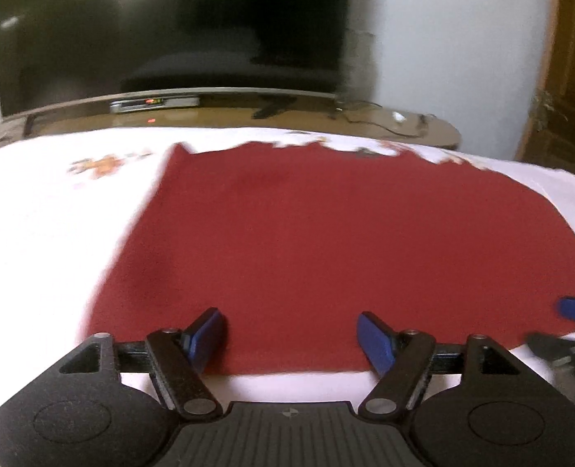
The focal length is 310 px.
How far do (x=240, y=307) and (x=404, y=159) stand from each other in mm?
287

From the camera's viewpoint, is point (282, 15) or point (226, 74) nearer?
point (282, 15)

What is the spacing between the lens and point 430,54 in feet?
3.173

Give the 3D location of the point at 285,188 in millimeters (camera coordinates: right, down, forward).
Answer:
(-2, -37, 251)

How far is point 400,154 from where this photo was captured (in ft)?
1.217

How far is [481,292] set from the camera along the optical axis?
0.593 ft

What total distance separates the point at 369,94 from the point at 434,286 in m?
1.077

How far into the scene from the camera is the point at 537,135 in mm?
1023

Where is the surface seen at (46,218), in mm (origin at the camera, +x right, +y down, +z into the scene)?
(-207, -15, 207)

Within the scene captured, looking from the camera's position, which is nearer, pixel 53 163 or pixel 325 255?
pixel 325 255

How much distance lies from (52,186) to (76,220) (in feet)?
0.290

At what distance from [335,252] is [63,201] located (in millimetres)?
242

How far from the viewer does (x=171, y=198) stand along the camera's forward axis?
0.760ft

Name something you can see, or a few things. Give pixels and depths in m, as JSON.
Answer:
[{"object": "red cloth", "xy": [332, 247], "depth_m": 0.197}, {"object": "white bedsheet", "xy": [43, 227], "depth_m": 0.197}]

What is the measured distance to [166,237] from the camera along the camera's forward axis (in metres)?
0.196

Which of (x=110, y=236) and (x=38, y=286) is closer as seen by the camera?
(x=38, y=286)

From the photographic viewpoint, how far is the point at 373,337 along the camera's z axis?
0.118 m

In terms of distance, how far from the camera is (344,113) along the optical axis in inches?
34.20
